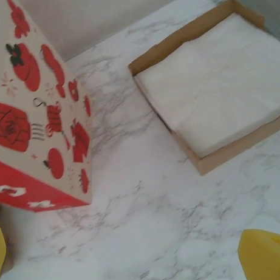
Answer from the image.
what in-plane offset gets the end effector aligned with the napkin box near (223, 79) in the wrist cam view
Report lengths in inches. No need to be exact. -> right by 6 inches; up by 1 inch
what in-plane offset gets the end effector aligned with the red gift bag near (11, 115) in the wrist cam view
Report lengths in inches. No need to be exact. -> left by 4 inches; up by 0 inches
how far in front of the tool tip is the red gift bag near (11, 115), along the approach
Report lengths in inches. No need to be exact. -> 6 inches
